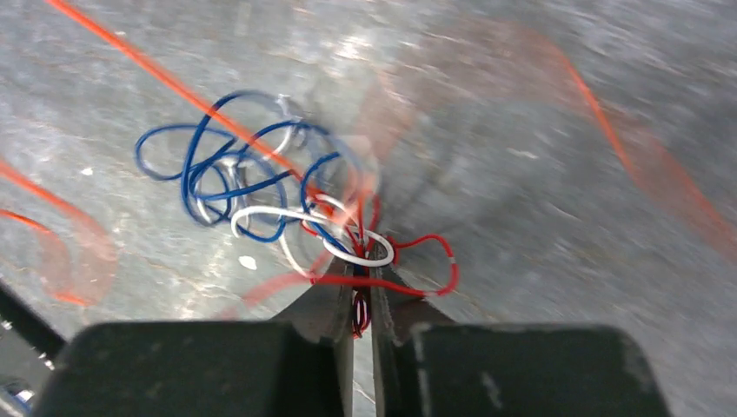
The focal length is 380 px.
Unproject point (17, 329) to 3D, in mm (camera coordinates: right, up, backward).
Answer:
(-241, -84, -258)

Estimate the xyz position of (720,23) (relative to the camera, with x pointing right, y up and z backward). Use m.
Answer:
(0.095, 0.050, -0.101)

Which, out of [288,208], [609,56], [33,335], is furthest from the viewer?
[33,335]

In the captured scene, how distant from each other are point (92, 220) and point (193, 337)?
21.2 centimetres

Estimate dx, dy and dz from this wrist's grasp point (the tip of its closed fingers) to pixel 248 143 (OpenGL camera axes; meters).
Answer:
(-0.048, 0.045, -0.007)

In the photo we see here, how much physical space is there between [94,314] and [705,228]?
11.67 inches

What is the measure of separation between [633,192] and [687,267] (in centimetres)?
3.1

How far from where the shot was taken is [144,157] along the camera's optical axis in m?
0.175

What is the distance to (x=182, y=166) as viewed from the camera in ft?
0.558

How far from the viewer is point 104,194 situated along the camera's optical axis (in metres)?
0.191

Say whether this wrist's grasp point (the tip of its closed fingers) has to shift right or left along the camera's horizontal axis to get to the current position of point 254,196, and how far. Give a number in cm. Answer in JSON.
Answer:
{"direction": "left", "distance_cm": 4.7}

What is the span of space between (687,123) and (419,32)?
8.5cm

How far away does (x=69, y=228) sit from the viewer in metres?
0.207

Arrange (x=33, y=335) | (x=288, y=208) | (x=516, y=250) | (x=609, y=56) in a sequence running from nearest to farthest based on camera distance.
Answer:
(x=609, y=56), (x=516, y=250), (x=288, y=208), (x=33, y=335)

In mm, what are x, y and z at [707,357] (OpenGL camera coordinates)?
(116, -51, -127)

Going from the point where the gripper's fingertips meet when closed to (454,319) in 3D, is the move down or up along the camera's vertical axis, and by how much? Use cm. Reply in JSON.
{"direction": "down", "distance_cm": 2.8}

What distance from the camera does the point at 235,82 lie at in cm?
14.9

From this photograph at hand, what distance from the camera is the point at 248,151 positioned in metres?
0.157

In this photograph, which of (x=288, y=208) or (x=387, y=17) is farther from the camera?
(x=288, y=208)

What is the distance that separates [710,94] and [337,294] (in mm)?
119

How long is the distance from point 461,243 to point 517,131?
0.147 feet

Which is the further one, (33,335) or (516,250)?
(33,335)

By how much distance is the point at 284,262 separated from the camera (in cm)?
16.9

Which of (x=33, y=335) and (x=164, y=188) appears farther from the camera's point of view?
(x=33, y=335)

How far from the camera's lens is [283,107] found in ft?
0.481

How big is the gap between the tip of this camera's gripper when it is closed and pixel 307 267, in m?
0.031

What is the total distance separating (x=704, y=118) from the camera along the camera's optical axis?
108 millimetres
